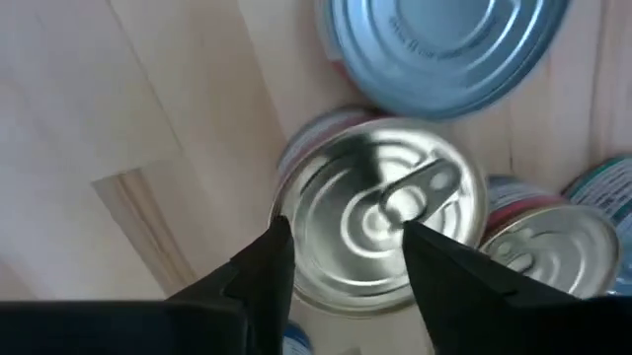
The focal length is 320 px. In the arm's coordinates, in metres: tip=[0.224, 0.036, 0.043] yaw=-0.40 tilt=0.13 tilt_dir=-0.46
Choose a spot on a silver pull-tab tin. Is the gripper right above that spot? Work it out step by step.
Silver pull-tab tin: pixel (380, 217)
Where the gripper would land: (342, 217)
Offset right in the picture ≈ 0.015 m
Offset up in the picture ≈ -0.001 m
Picture right, in the arm's axes = (cos(yaw), sin(yaw)) = (cos(-0.40), sin(-0.40)) = (0.921, -0.389)
Picture up, in the arm's axes = (-sin(yaw), cos(yaw)) = (0.389, 0.921)
Move = offset right * picture right + offset up * picture up = 0.015 * (0.921, -0.389) + (-0.001) * (0.389, 0.921) = (0.013, -0.007) m
Goal = tip + move = (0.224, 0.036) + (0.013, -0.007) = (0.237, 0.029) m
Length of the move = sqrt(0.013^2 + (-0.007)^2) = 0.015 m
Lined up (within 0.02 m)? 0.015 < 0.02, so yes
